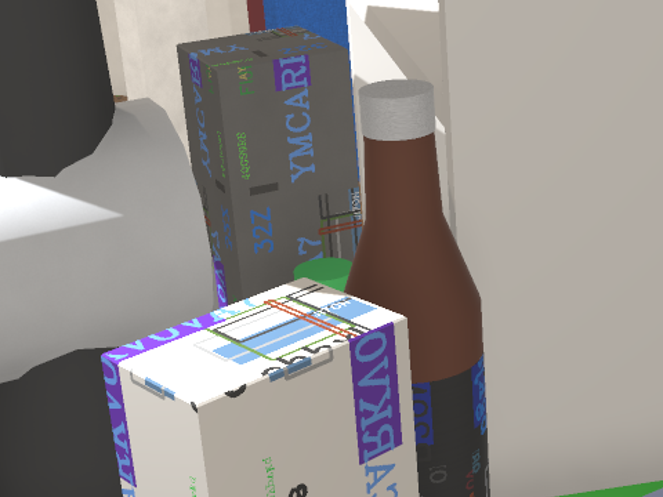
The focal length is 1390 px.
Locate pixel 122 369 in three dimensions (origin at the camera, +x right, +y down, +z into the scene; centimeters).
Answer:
(-7.4, 4.3, 49.8)

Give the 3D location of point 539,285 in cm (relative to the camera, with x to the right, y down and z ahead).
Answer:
(9.8, 1.7, 65.1)

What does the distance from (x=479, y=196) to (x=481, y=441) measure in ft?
0.369

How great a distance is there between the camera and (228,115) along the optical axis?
667 millimetres

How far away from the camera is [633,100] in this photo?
2.049 ft

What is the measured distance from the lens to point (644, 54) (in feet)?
2.027

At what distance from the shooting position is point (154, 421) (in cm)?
49.1

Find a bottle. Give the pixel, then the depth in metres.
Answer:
(441,329), 0.562 metres

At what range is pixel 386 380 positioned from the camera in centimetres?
51.7

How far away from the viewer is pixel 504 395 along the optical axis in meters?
0.669

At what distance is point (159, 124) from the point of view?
0.597m

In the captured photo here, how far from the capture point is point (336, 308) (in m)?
0.528

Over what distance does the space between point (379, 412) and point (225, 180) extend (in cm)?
20.2
